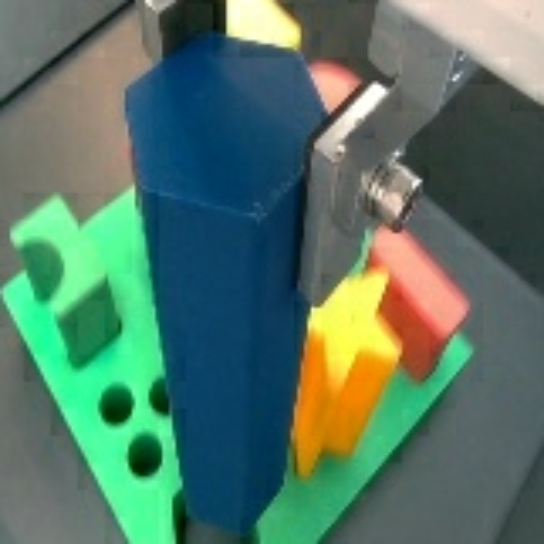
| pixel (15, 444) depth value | 35.6 centimetres |
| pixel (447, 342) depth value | 32.5 centimetres |
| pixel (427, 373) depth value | 33.7 centimetres |
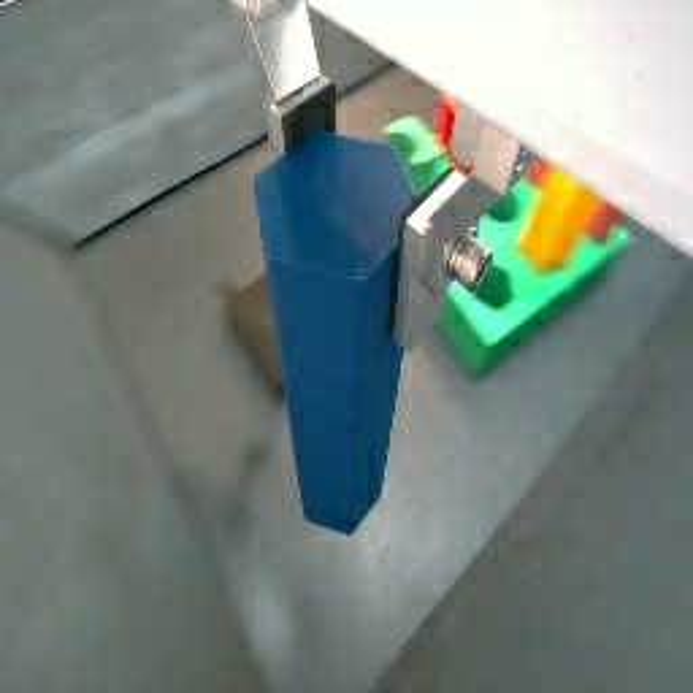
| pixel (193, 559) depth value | 35.8 centimetres |
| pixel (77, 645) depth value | 26.8 centimetres |
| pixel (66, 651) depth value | 26.3 centimetres |
